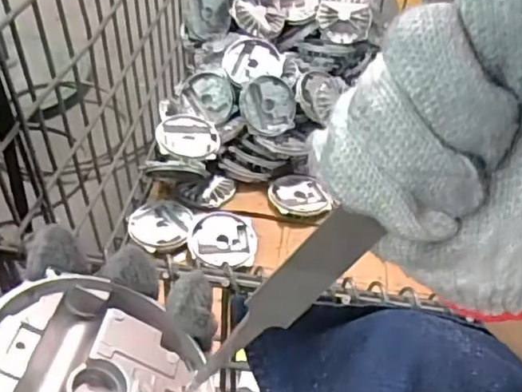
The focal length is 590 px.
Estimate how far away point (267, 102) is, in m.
1.069
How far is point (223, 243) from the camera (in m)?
0.959
